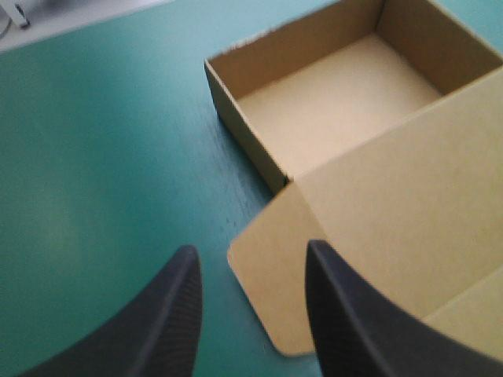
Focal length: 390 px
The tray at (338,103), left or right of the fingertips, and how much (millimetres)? 126 to the right
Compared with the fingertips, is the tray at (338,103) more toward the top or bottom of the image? top
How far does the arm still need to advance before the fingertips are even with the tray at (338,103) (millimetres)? 430
